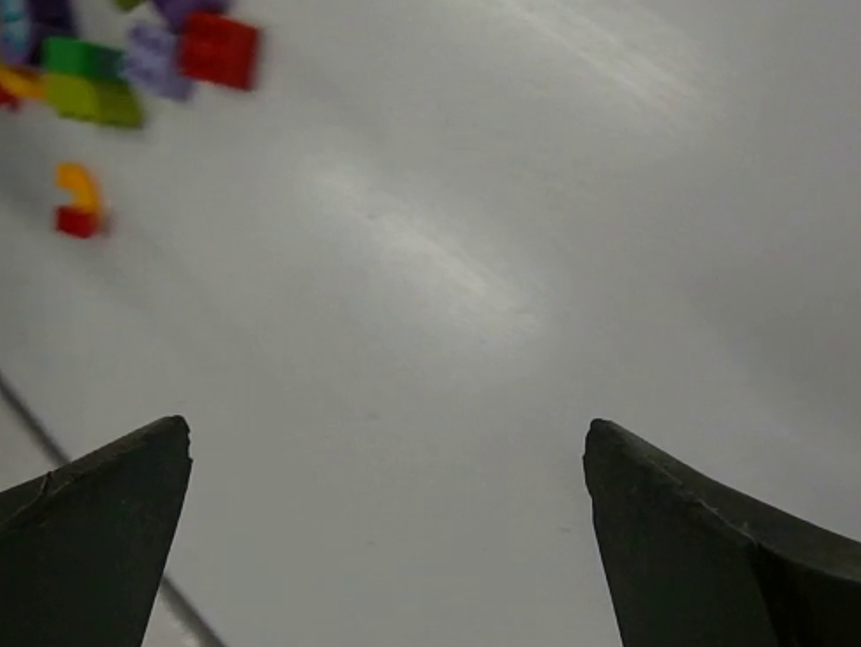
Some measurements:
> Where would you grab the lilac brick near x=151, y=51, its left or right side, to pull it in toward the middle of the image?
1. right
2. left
1. right
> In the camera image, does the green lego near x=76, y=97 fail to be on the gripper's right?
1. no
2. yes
2. yes
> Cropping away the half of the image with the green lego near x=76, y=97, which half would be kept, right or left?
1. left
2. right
2. right
